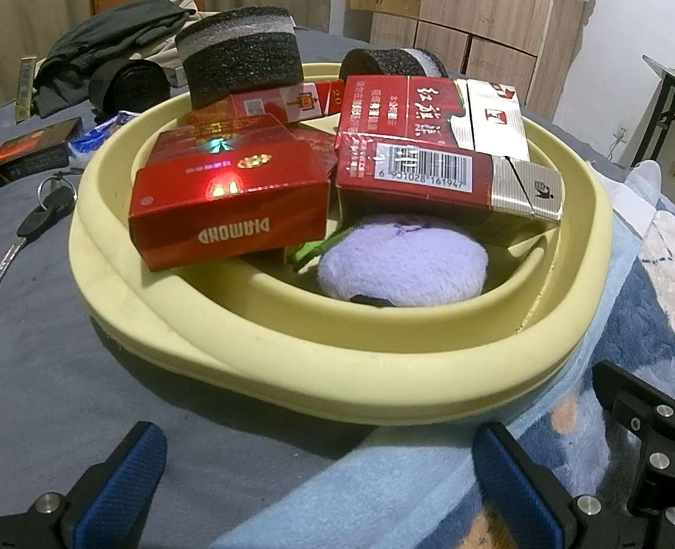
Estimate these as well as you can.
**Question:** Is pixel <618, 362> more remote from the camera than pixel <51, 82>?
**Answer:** no

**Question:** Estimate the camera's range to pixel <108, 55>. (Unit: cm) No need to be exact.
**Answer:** 31 cm

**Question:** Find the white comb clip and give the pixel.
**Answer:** can't see any white comb clip

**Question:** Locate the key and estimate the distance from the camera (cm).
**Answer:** <25, 235>, 15 cm

